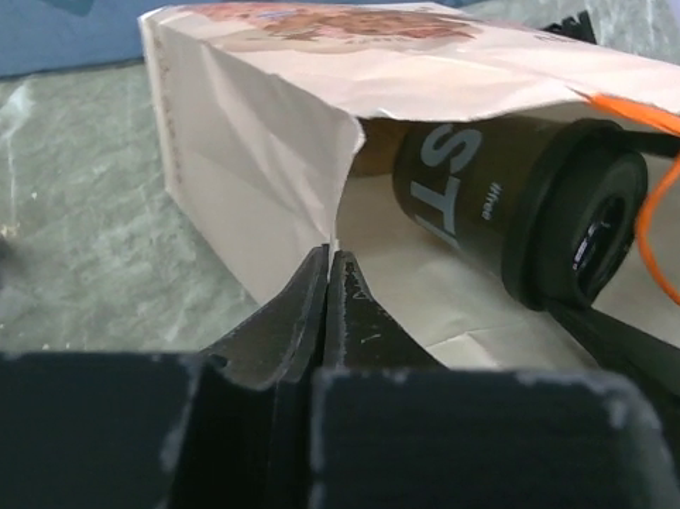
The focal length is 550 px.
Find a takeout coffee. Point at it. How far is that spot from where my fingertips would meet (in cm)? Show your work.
Where the fingertips would meet: pixel (334, 261), depth ≈ 14.9 cm
Takeout coffee: pixel (538, 198), depth ≈ 21.4 cm
Forward = object depth - fingertip depth = 21.4 - 14.9 = 6.5 cm
Right of the fingertips ≈ 7.6 cm
Down from the fingertips ≈ -1.7 cm
Distance = sqrt(forward^2 + right^2 + down^2) = sqrt(6.5^2 + 7.6^2 + (-1.7)^2) = 10.1 cm
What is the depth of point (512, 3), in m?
0.55
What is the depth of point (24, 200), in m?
0.33
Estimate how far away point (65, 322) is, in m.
0.32
